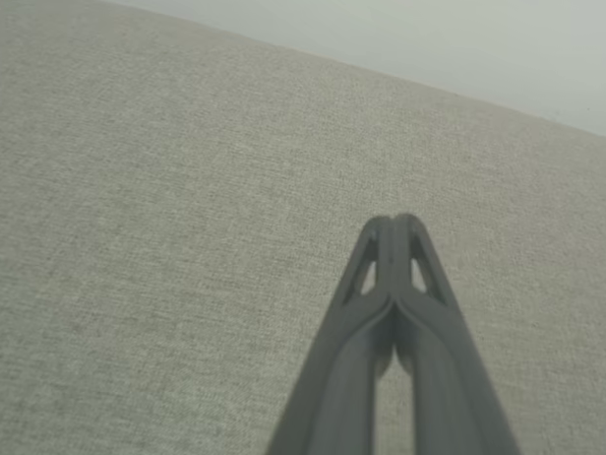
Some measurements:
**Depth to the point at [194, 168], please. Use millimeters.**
282 mm

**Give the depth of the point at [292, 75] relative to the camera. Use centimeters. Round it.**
40 cm

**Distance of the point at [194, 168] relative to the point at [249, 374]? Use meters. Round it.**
0.13 m

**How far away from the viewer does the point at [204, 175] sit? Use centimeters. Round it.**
28 cm

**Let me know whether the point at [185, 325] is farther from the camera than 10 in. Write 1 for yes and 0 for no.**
0

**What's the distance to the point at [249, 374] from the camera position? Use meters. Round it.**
0.20 m

